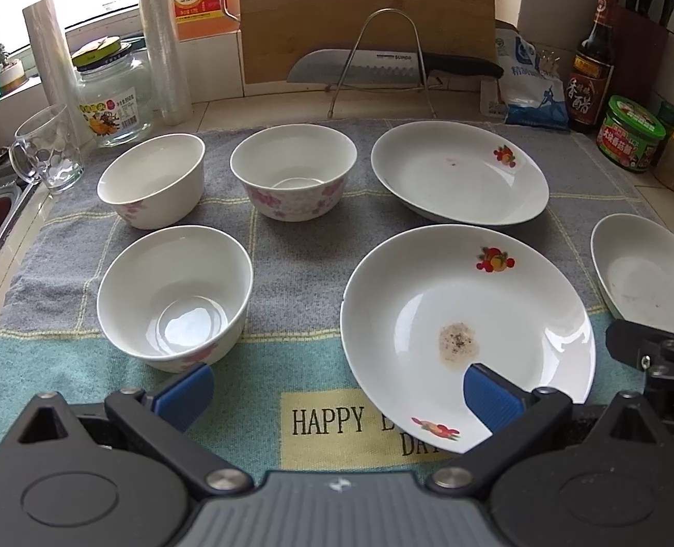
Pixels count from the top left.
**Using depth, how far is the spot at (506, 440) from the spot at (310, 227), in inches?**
11.4

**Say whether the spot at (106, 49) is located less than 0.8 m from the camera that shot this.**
yep

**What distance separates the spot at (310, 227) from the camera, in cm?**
34.4

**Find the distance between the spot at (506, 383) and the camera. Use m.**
0.116

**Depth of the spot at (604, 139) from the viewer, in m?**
0.454

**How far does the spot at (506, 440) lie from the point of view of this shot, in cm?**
7.0

